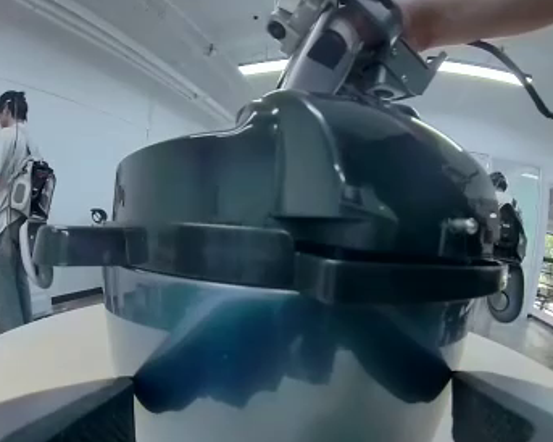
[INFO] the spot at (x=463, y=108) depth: 302.3 cm
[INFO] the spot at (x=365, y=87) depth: 20.4 cm
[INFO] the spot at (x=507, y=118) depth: 276.4 cm
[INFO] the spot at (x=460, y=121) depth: 305.3 cm
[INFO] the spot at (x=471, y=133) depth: 299.9 cm
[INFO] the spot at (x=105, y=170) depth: 266.8 cm
